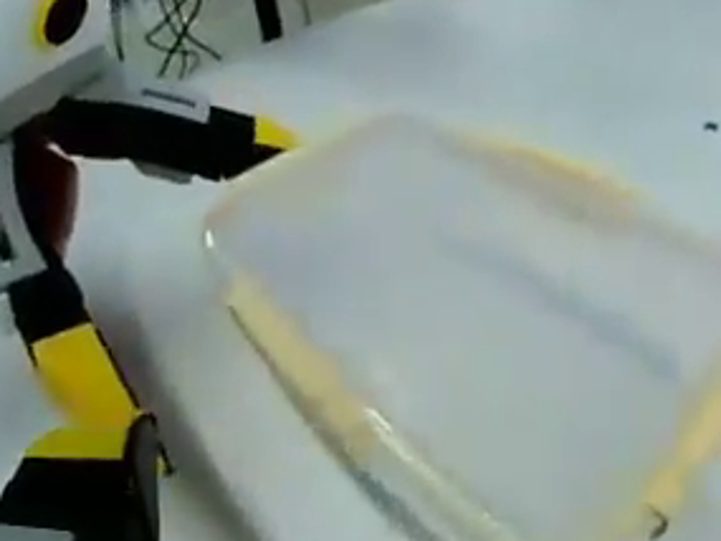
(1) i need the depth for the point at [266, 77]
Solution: The camera is 52 cm from the point at [266, 77].
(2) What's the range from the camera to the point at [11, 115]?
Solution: 16 cm or so.
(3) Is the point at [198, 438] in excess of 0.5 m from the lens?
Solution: no
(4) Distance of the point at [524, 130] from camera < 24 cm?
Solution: no
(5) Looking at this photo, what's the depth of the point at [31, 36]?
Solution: Depth: 15 cm.
